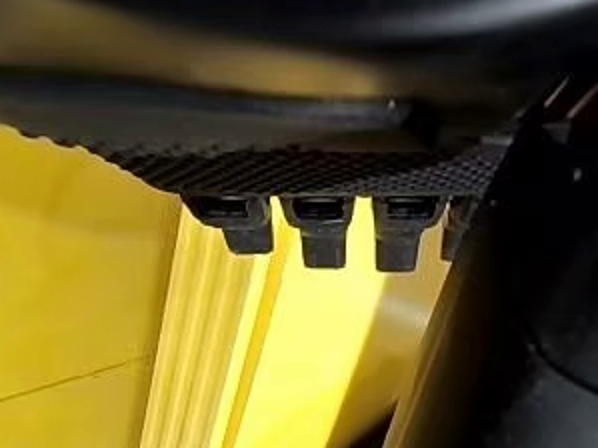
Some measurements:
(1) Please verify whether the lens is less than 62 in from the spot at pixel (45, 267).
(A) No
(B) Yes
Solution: B
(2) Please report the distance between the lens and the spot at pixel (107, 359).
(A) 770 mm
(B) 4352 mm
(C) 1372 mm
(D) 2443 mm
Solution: A
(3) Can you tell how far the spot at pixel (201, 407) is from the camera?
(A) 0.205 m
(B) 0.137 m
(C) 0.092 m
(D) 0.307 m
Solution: D
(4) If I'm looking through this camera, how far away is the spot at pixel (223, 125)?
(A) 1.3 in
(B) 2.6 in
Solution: B
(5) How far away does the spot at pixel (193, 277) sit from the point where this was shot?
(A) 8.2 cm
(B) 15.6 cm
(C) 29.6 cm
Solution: C
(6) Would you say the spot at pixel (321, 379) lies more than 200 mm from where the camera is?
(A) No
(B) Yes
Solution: B
